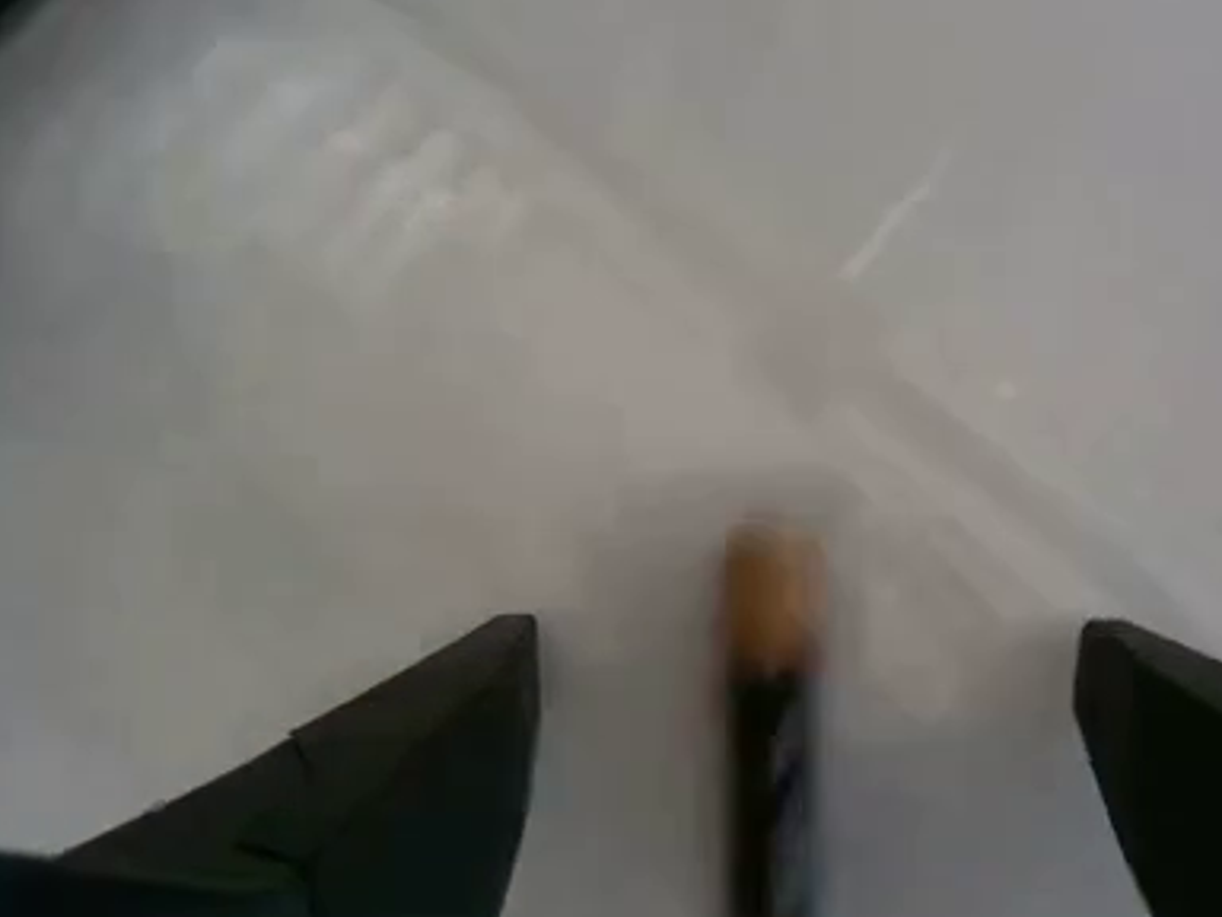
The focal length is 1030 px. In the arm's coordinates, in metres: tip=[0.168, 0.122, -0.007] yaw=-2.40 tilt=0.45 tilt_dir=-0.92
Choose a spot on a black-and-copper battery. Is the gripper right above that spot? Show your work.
Black-and-copper battery: at (771, 616)
Where the gripper would land: (769, 653)
Gap right in the picture ≈ 0.001 m
Gap up in the picture ≈ 0.004 m
Picture right, in the arm's axes = (cos(yaw), sin(yaw)) = (cos(-2.40), sin(-2.40)) = (-0.737, -0.675)
Picture up, in the arm's axes = (-sin(yaw), cos(yaw)) = (0.675, -0.737)
Move = gap right × picture right + gap up × picture up = 0.001 × (-0.737, -0.675) + 0.004 × (0.675, -0.737) = (0.002, -0.004) m
Target = tip + move = (0.168, 0.122) + (0.002, -0.004) = (0.170, 0.118) m
Length of the move = √(0.002² + (-0.004)²) = 0.004 m
Lined up (within 0.02 m)? 0.004 < 0.02, so yes
